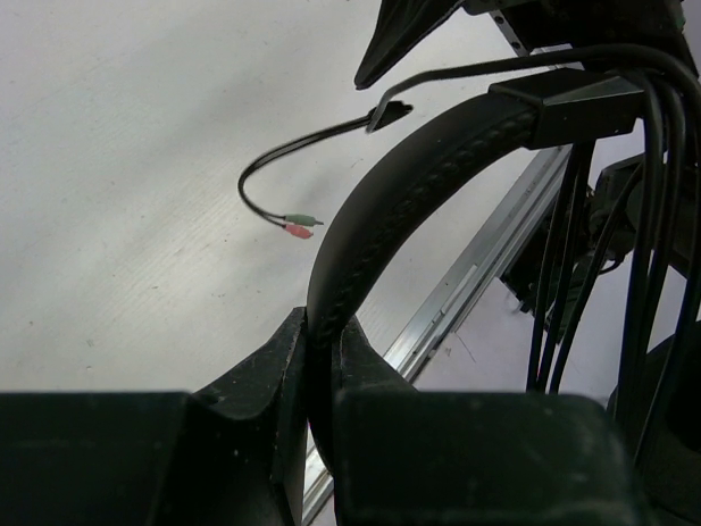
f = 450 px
true distance the surface at x=299, y=250 to the surface at x=60, y=16: 11.9 inches.
the surface at x=273, y=359 camera depth: 3.8 inches.
the surface at x=294, y=67–the surface at x=536, y=264 distance: 14.2 inches.
the surface at x=623, y=267 z-depth: 23.8 inches.
